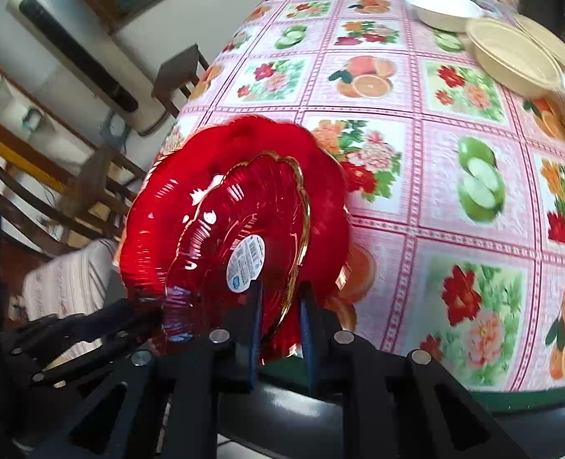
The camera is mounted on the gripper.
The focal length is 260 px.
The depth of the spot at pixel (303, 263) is one hundred thirty-two millimetres.
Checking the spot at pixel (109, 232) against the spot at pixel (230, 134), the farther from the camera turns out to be the spot at pixel (109, 232).
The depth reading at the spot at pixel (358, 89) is two hundred forty millimetres.
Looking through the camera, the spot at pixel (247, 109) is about two hundred eighty-two millimetres away.
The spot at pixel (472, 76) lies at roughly one hundred ninety-seven millimetres from the camera.
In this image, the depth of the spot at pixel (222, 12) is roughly one thousand fifty-one millimetres.
